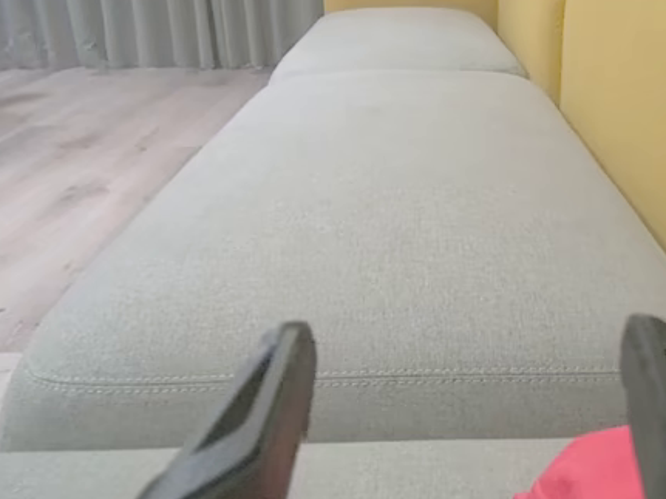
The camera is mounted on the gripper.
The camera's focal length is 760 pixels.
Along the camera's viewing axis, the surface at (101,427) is 21.3 inches out.
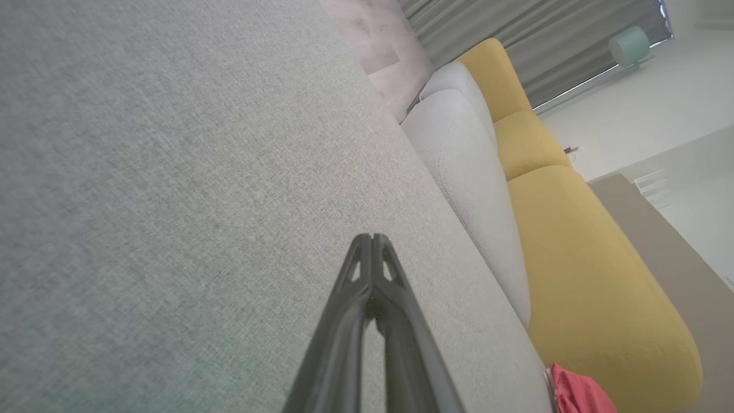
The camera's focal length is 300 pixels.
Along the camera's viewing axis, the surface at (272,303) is 5.6 inches out.
